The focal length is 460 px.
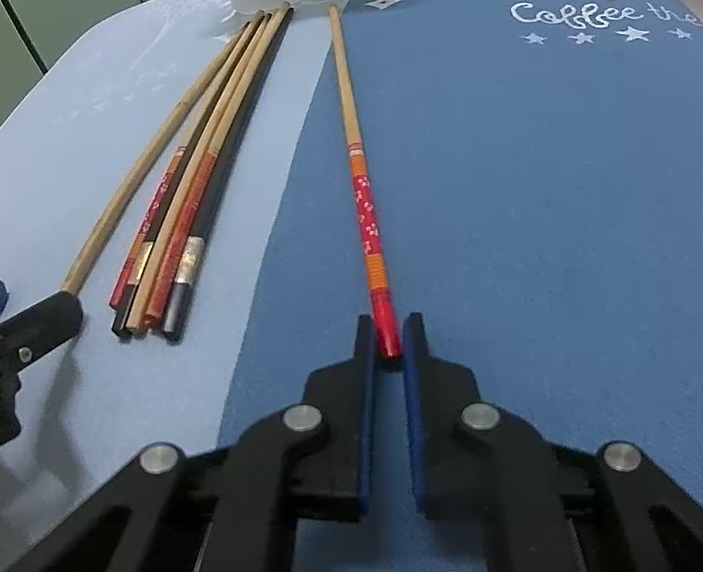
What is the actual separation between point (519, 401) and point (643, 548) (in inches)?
2.69

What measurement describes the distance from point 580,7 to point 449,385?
0.238m

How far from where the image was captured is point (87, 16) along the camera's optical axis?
1198 mm

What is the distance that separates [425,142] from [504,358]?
0.093 m

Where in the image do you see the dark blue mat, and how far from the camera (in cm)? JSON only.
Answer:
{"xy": [571, 213], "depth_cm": 13.8}

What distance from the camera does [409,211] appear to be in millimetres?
156

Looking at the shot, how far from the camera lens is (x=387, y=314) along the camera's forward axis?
131 mm

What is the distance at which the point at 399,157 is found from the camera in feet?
0.561

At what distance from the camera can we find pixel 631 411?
0.101m

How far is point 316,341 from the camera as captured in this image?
0.453ft

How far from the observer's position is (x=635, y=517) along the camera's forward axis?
5.1 centimetres

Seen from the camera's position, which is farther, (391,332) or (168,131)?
(168,131)

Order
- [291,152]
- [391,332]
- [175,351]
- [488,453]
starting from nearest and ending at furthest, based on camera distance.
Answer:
[488,453] < [391,332] < [175,351] < [291,152]

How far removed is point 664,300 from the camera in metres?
0.113

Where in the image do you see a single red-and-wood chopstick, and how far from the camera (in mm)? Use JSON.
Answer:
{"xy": [355, 176], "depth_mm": 167}

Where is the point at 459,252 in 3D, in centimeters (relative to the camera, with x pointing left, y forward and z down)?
(-3.4, 14.2, -1.0)

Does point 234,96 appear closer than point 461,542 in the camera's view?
No

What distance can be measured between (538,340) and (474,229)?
4.4cm

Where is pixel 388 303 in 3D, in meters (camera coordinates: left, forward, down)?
(-0.011, 0.134, 0.005)
